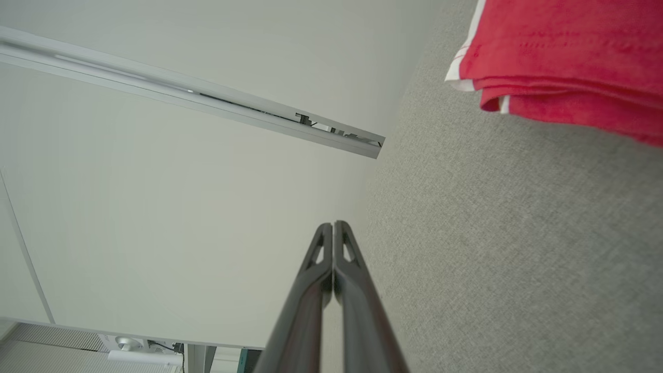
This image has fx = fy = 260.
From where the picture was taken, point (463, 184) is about 19cm away.
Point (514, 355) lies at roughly 13cm from the camera.
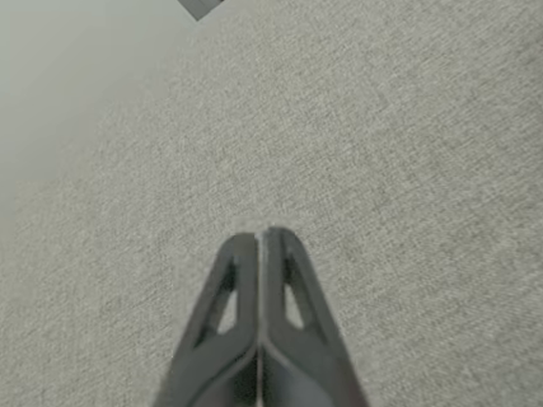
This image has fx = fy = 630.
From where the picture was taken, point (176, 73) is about 37cm away.
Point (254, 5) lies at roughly 36cm from the camera.
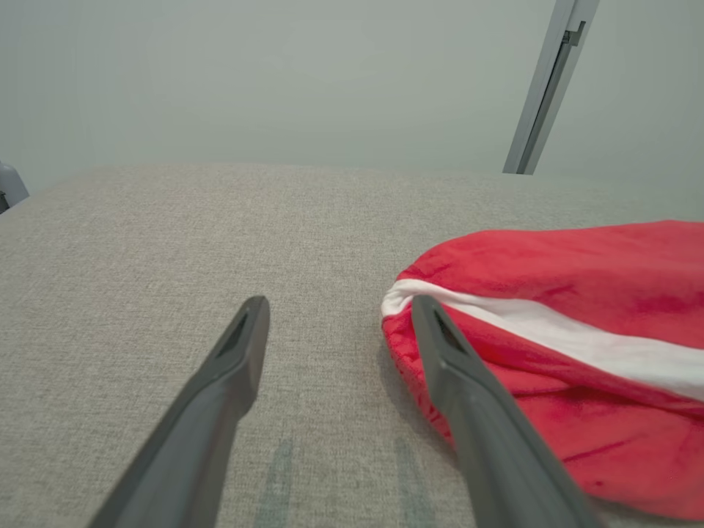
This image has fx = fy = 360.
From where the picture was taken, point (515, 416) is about 7cm away.
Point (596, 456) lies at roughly 12cm from the camera.
